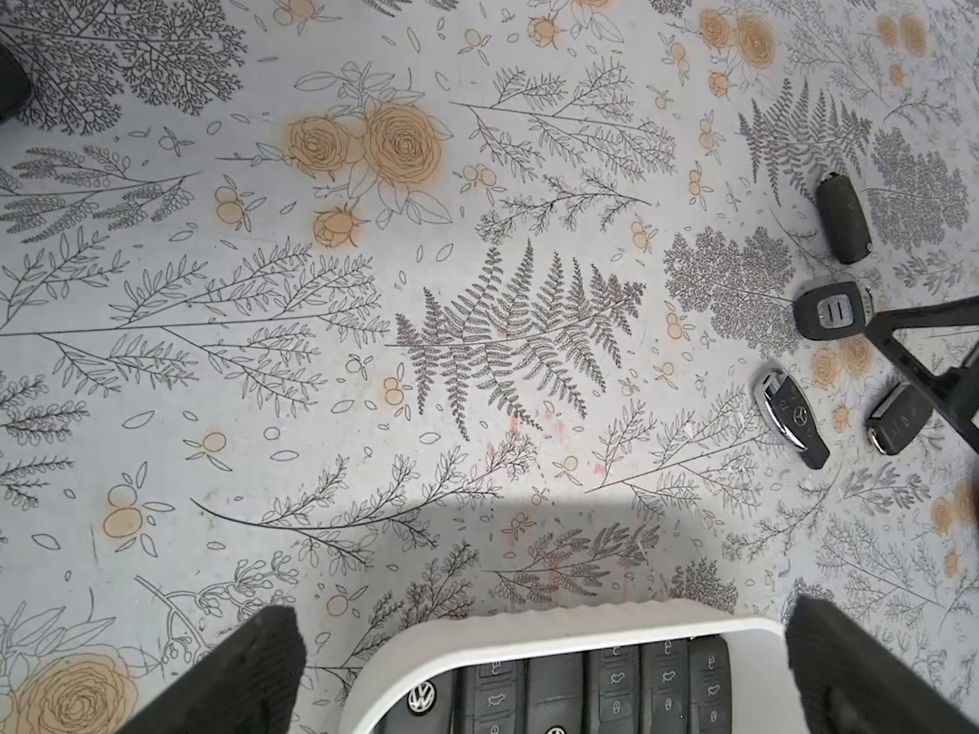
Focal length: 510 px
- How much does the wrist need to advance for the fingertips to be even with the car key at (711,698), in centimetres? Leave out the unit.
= 11.3
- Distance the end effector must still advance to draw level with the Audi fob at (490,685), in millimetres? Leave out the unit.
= 86
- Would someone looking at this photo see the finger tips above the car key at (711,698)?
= yes
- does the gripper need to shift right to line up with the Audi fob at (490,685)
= no
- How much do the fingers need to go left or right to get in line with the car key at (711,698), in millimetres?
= 102 right
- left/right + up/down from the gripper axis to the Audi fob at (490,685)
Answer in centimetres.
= 2.2 left, then 16.5 down
